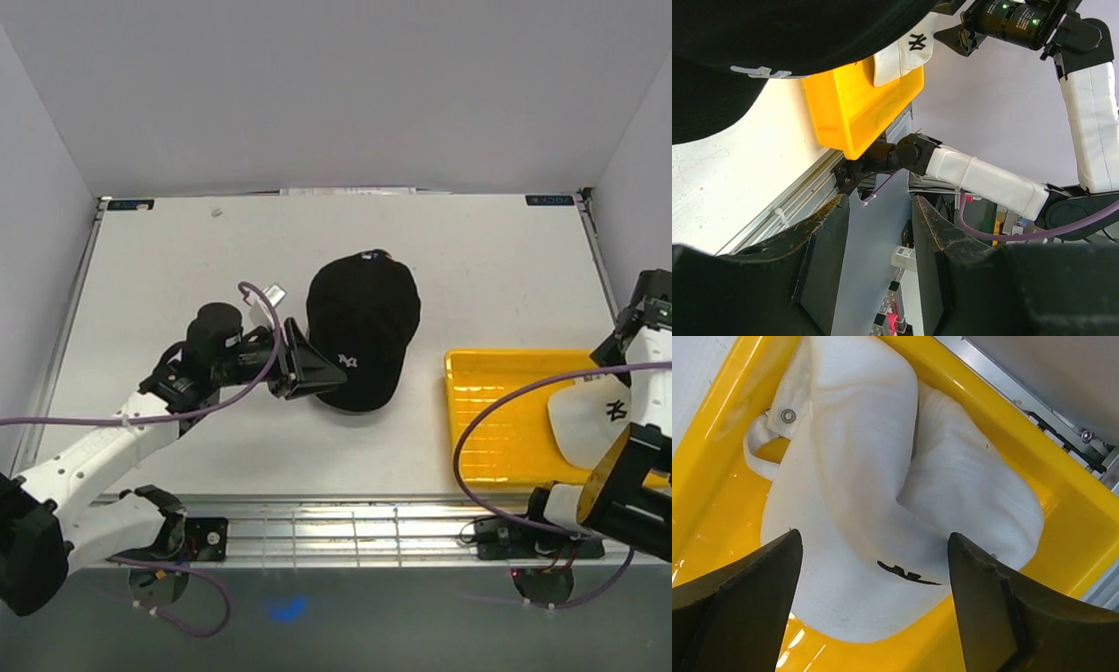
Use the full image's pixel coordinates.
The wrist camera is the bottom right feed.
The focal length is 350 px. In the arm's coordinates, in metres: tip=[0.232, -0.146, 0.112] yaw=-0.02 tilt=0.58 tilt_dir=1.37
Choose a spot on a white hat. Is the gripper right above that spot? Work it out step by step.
White hat: pixel (862, 506)
Spot straight below the gripper: (873, 541)
Offset right in the picture ≈ -0.004 m
Offset up in the picture ≈ 0.014 m
Picture right, in the arm's axes = (cos(yaw), sin(yaw)) = (cos(-0.02), sin(-0.02)) = (1.000, -0.020)
Picture up, in the arm's axes = (-sin(yaw), cos(yaw)) = (0.020, 1.000)
Move = offset right · picture right + offset up · picture up = -0.004 · (1.000, -0.020) + 0.014 · (0.020, 1.000) = (-0.004, 0.014) m
Goal = tip + move = (0.232, -0.146) + (-0.004, 0.014) = (0.228, -0.132) m
Length of the move = √((-0.004)² + 0.014²) = 0.015 m
Lined up (within 0.02 m)? 0.015 < 0.02, so yes
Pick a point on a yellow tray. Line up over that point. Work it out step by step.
Yellow tray: pixel (712, 463)
Spot straight below the gripper: (873, 541)
Offset right in the picture ≈ -0.086 m
Offset up in the picture ≈ 0.023 m
Picture right, in the arm's axes = (cos(yaw), sin(yaw)) = (cos(-0.02), sin(-0.02)) = (1.000, -0.020)
Picture up, in the arm's axes = (-sin(yaw), cos(yaw)) = (0.020, 1.000)
Move = offset right · picture right + offset up · picture up = -0.086 · (1.000, -0.020) + 0.023 · (0.020, 1.000) = (-0.086, 0.025) m
Goal = tip + move = (0.232, -0.146) + (-0.086, 0.025) = (0.146, -0.121) m
Length of the move = √((-0.086)² + 0.025²) = 0.090 m
Lined up already (within 0.02 m)? 0.090 ≥ 0.02, so no
